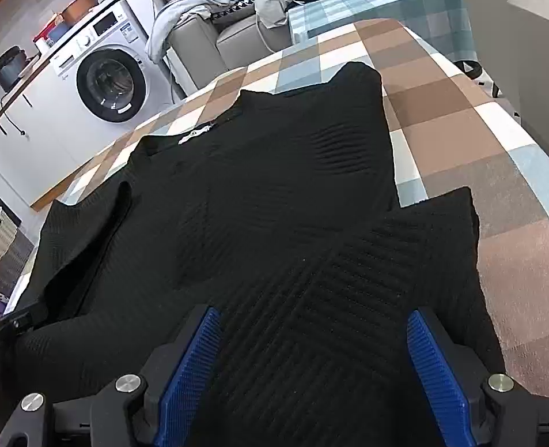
What depth does the camera see point [66, 79] at? Tell me briefly. It's about 204.4 cm away.
Find the real distance, not the image one, between point [60, 169] and point [66, 79]. Tell me briefly. roughly 83.4 cm
How far is point [183, 410] from where the picture was taken? Tell me briefly. That's 8.1 cm.
How far off is point [228, 98] from point [192, 176]? Tell me briefly. That's roughly 23.1 cm.
